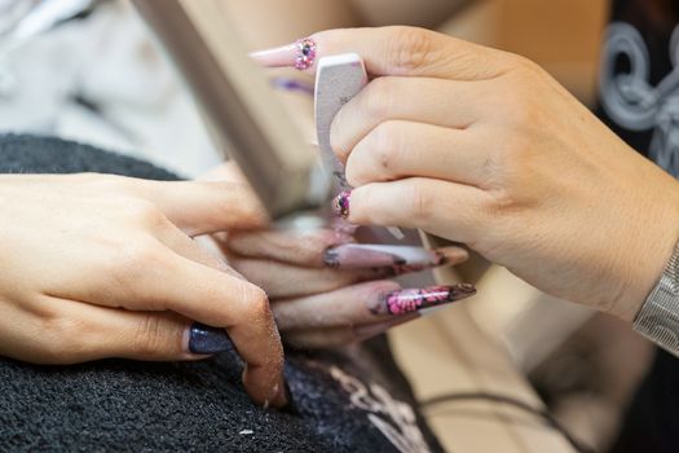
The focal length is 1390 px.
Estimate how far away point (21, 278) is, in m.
0.677
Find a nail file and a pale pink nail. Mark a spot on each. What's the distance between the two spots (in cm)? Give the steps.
Nail file: pixel (330, 102), depth ~ 68.0 cm
Pale pink nail: pixel (289, 55), depth ~ 69.2 cm
Difference in the image plane ~ 3.2 cm
Depth difference = 69.2 - 68.0 = 1.2 cm
Distance = sqrt(difference in the image plane**2 + depth difference**2) = sqrt(3.2**2 + 1.2**2) = 3.4 cm
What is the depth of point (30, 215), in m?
0.692
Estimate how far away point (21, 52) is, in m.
0.890
